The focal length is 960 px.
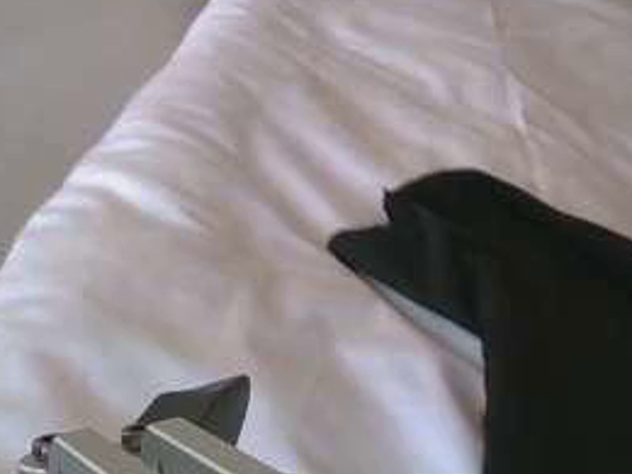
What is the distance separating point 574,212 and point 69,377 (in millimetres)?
374

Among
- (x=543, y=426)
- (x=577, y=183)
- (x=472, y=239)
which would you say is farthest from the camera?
(x=577, y=183)

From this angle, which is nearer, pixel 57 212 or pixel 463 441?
pixel 463 441

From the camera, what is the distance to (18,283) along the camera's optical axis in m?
0.468

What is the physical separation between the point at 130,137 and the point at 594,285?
1.013 ft

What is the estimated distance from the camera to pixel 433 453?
0.402 meters

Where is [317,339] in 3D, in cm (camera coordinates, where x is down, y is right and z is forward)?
(4.8, 0.2, 46.1)

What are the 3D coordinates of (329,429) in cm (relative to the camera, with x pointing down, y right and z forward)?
(7.9, 0.7, 40.3)

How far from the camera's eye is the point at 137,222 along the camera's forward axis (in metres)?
0.527

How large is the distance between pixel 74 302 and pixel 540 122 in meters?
0.493

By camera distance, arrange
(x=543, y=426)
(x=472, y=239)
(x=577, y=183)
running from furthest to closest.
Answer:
(x=577, y=183) → (x=472, y=239) → (x=543, y=426)

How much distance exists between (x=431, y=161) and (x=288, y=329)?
26.6 centimetres

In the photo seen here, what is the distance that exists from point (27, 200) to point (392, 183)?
1.230 feet

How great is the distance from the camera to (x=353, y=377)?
0.438 m

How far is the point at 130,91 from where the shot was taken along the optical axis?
1148 mm

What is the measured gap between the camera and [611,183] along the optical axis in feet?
2.372

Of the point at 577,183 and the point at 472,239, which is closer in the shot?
the point at 472,239

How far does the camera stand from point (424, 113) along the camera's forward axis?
787 mm

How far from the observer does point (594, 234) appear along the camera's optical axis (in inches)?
22.63

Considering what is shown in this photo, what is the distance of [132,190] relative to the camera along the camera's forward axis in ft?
1.841

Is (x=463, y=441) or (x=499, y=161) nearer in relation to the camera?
(x=463, y=441)

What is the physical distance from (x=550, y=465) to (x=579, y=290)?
0.170m

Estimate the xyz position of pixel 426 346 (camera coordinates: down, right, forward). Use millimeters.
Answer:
(53, 55, 470)
